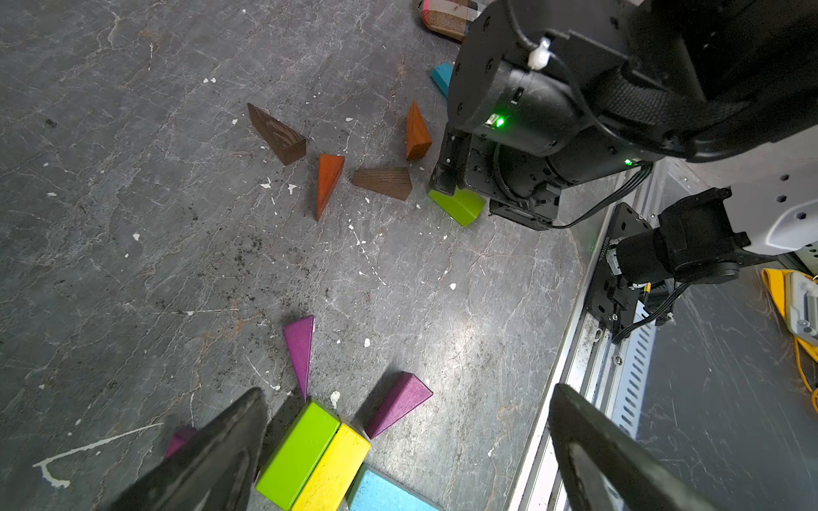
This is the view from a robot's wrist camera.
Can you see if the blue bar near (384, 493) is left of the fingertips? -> yes
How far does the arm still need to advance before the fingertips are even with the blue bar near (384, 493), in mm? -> about 60 mm
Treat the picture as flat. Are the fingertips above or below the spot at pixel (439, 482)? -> above
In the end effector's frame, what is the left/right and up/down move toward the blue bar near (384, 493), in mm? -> 19 mm left and 188 mm down
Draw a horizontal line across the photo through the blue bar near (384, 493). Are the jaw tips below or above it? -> above
